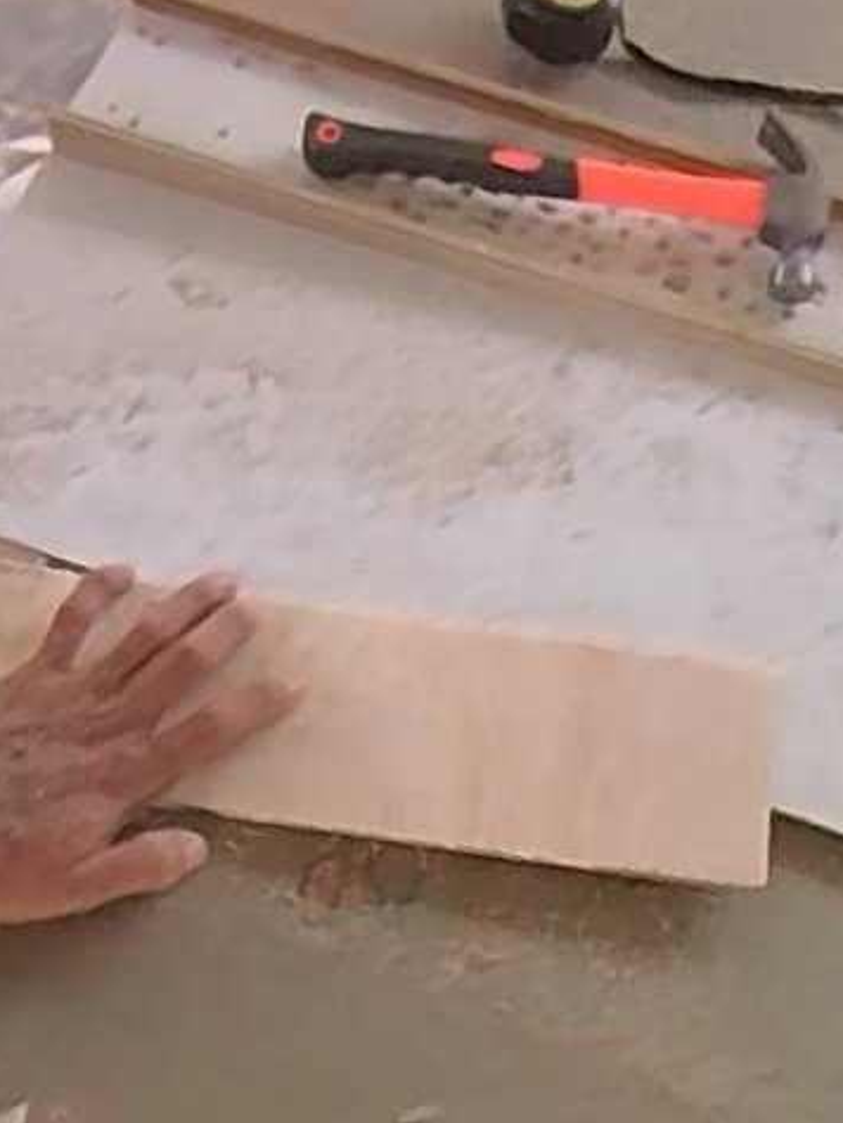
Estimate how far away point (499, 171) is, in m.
0.748
